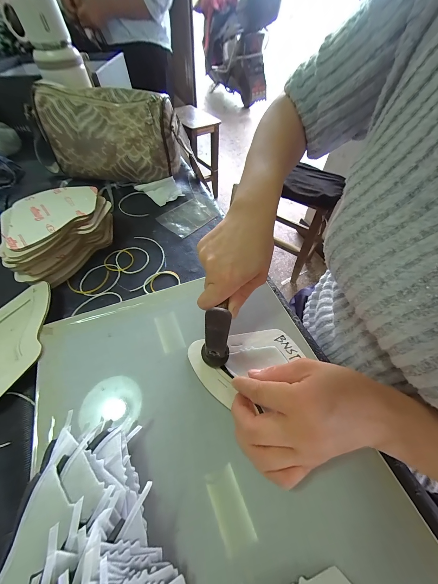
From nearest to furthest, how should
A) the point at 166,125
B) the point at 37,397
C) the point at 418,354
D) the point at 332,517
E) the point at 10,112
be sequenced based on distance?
the point at 418,354, the point at 332,517, the point at 37,397, the point at 166,125, the point at 10,112

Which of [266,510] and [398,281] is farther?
[266,510]

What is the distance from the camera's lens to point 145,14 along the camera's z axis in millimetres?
1217

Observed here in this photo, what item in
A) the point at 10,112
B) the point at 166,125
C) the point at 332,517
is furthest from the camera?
the point at 10,112

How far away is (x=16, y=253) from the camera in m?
0.278

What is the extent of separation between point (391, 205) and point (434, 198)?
0.078ft

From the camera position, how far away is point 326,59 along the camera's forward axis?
0.225m

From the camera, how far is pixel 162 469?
19.4cm

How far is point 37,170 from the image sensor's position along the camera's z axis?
0.476 metres

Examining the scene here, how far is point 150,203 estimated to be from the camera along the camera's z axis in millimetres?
436

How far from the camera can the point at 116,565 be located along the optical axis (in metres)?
0.129

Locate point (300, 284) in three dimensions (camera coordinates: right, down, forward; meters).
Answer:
(0.447, -0.040, 1.235)

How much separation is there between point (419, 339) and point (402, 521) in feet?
0.490

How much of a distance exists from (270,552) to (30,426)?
0.798 feet

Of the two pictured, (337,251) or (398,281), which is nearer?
(398,281)

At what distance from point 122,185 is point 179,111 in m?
1.361

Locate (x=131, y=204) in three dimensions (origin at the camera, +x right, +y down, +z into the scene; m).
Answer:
(-0.170, -0.172, 0.439)

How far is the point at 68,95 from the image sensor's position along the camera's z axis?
38.1cm

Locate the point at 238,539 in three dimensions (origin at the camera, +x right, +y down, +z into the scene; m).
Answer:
(0.015, 0.188, 0.170)

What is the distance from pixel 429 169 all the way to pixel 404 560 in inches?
10.74

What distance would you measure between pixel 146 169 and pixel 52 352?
13.73 inches

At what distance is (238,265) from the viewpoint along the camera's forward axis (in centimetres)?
21.6

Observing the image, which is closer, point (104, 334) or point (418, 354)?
point (418, 354)
